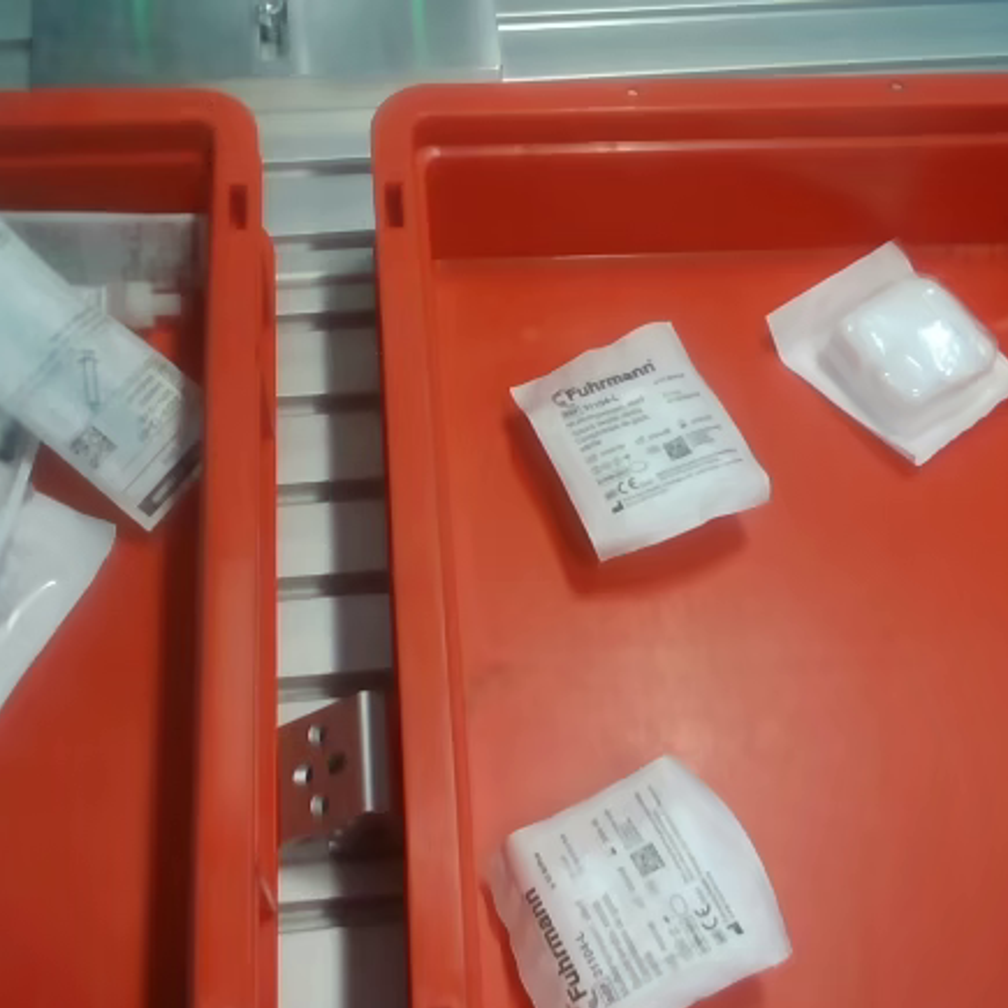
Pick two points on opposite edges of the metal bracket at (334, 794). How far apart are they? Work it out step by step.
Real span ≈ 4.6 cm
Endpoints: (334, 703), (334, 846)
Span in the image = 846 - 703 = 143 px
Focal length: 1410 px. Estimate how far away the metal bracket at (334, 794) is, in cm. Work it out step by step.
Distance = focal length × real span / span in the image = 1410 × 4.6 / 143 = 45.4 cm
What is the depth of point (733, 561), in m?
0.527
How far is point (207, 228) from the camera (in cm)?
49.9
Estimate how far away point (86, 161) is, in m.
0.530
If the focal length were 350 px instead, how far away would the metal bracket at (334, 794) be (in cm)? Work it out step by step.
Distance = focal length × real span / span in the image = 350 × 4.6 / 143 = 11.3 cm
